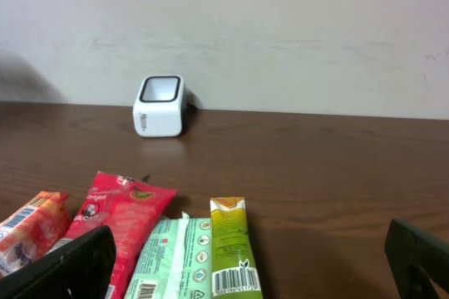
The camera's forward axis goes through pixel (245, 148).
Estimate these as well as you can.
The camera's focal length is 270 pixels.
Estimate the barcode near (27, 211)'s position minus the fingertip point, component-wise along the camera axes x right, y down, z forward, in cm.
(-22.1, 2.9, 17.6)
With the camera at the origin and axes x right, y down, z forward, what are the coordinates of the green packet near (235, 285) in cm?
(-0.7, 10.0, 19.6)
